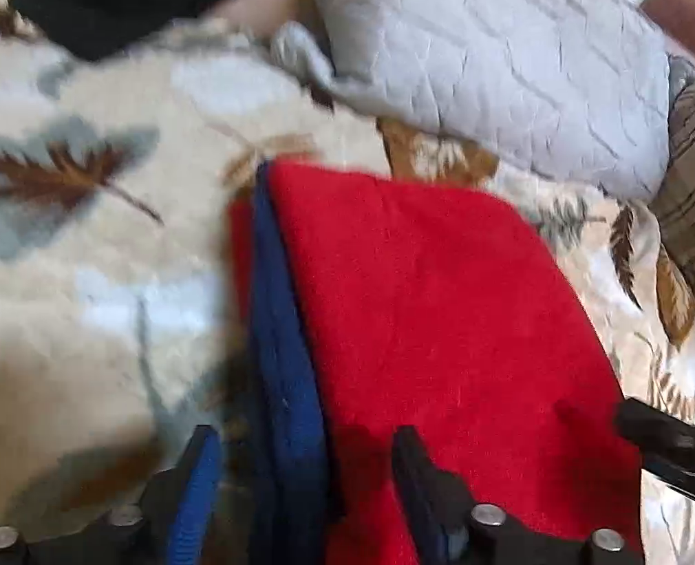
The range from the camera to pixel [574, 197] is 39.8cm.
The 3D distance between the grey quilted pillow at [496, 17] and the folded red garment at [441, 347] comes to 35.9cm.
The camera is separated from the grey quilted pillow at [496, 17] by 34.1cm.
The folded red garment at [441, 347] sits 16.3cm from the camera.
